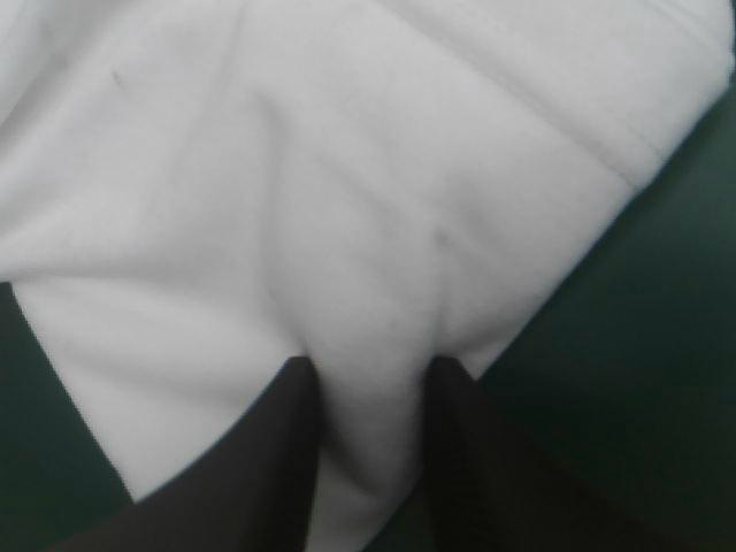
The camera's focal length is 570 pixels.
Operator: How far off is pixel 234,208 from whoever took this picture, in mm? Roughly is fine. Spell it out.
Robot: one hundred thirty-seven millimetres
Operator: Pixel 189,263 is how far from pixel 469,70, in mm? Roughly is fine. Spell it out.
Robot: seventy-nine millimetres
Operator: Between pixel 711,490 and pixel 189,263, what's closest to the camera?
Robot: pixel 711,490
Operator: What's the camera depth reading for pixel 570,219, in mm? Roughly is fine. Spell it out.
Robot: one hundred eleven millimetres
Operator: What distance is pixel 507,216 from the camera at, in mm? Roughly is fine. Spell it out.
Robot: one hundred thirteen millimetres
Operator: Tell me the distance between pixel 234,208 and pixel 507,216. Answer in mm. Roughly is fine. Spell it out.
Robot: sixty-five millimetres
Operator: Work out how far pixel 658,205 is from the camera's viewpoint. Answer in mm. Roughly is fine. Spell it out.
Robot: one hundred eight millimetres
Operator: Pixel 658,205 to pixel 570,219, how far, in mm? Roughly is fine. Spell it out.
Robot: sixteen millimetres
